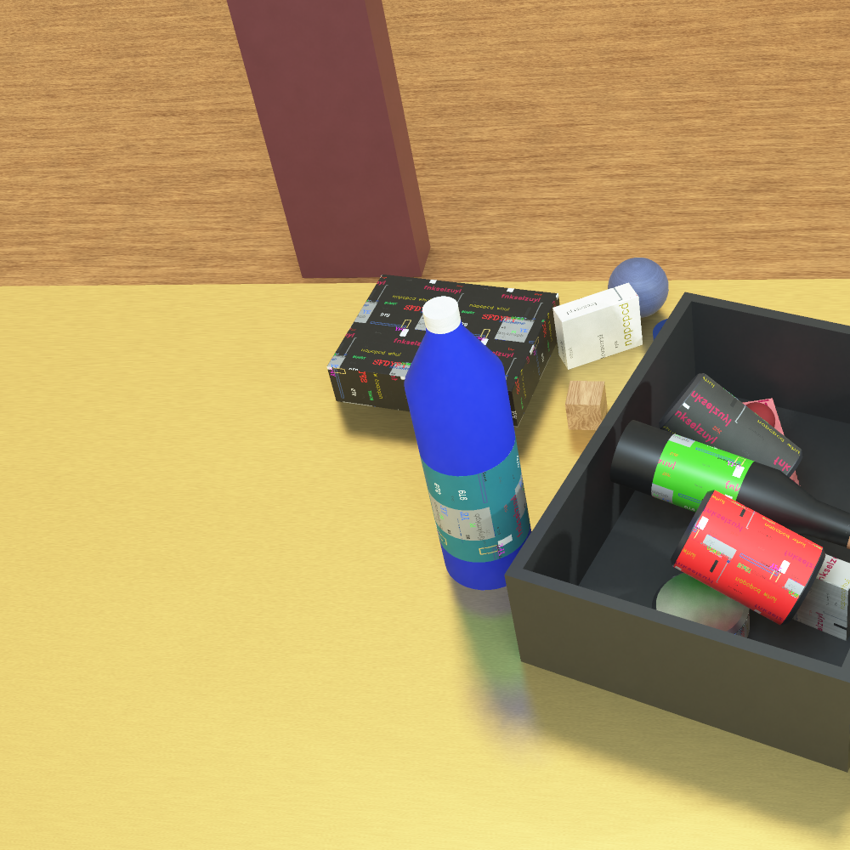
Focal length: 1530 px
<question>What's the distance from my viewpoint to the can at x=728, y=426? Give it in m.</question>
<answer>Around 1.39 meters</answer>
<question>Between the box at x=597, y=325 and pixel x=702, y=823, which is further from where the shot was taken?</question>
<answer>The box at x=597, y=325</answer>
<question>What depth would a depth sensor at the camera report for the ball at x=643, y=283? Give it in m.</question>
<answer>Around 1.66 meters</answer>
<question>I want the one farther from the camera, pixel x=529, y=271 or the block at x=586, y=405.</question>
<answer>Pixel x=529, y=271</answer>
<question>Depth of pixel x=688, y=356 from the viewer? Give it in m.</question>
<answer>Around 1.56 meters</answer>
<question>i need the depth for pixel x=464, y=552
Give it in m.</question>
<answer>Around 1.42 meters</answer>
